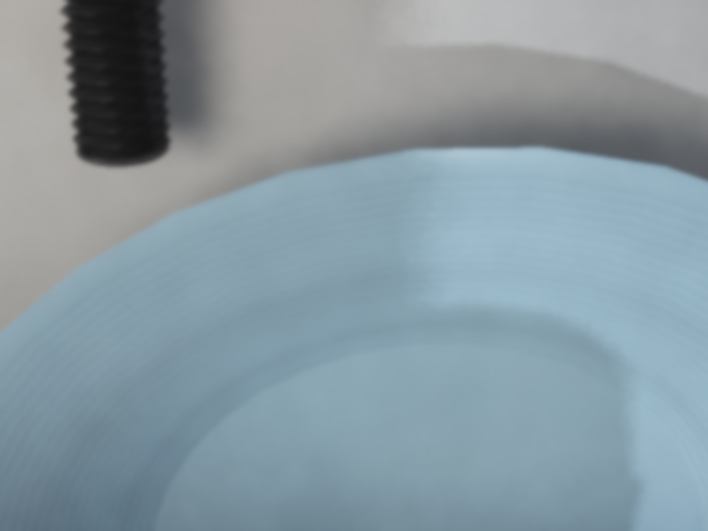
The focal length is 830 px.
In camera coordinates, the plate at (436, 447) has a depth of 13 centimetres.
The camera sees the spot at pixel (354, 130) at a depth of 11 centimetres.
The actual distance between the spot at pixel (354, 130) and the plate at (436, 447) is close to 5 centimetres.
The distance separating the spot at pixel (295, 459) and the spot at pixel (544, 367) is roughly 4 centimetres.
